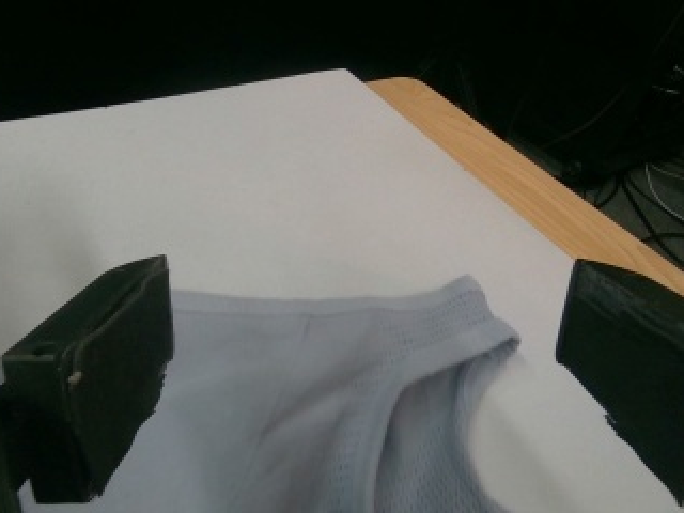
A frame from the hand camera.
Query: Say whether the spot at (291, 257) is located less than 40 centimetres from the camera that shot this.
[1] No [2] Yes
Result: 2
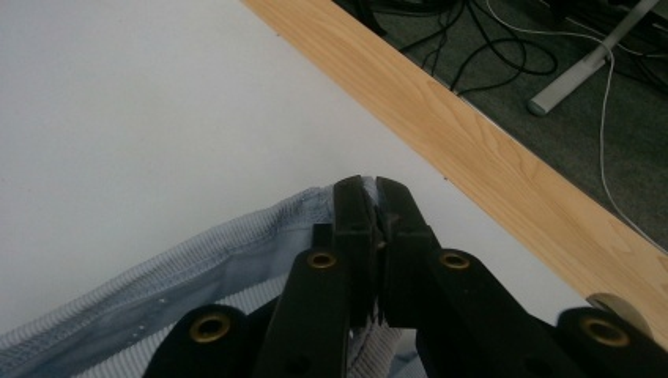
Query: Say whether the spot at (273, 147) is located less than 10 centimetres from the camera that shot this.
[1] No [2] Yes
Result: 1
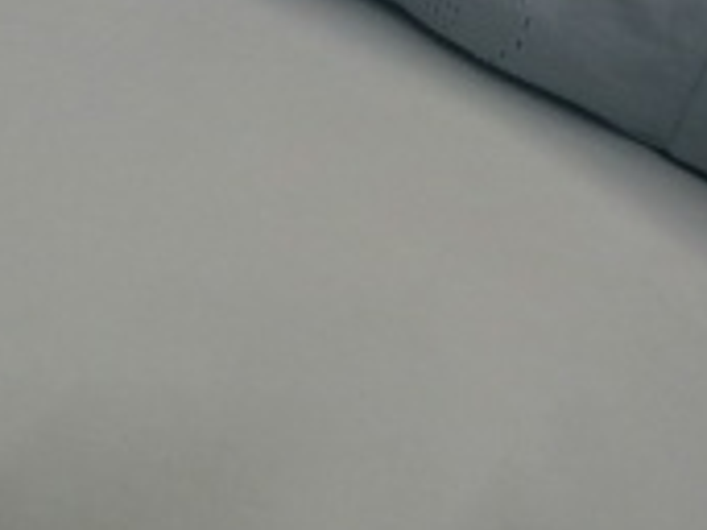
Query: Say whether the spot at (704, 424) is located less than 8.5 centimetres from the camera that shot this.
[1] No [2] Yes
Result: 1
